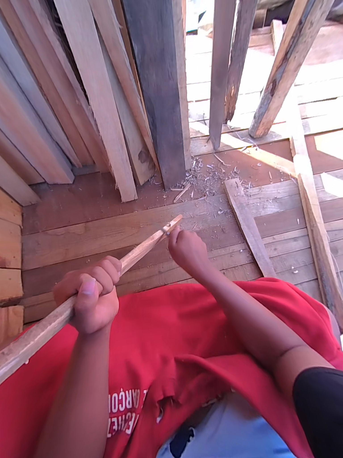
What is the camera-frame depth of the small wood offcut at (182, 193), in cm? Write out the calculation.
Opposite edges: (190, 184), (173, 203)
Real size across the view ≈ 9.9 cm
Size in pixels = √((190 - 173)² + (203 - 184)²) = 25 px
Focal length ≈ 170 px
Depth = focal length × real size / size in pixels = 170 × 9.9 / 25 = 67.3 cm
